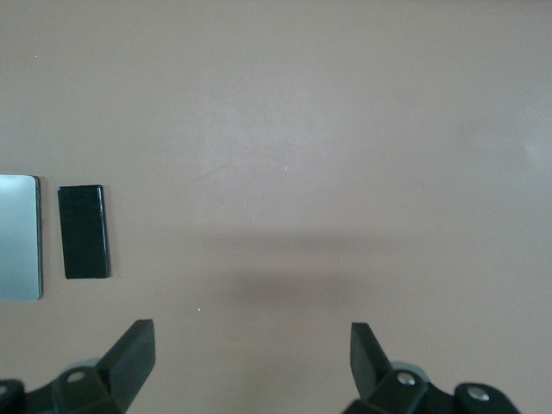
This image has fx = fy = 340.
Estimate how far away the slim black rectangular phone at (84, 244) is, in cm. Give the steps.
Real size ≈ 15.7 cm
Opposite edges: (79, 186), (88, 277)
Size in the image = √((88 - 79)² + (277 - 186)²) = 91 px
Distance = focal length × real size / size in the image = 340 × 15.7 / 91 = 58.7 cm
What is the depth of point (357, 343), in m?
0.14
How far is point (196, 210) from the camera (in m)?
0.56
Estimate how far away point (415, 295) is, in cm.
57.8
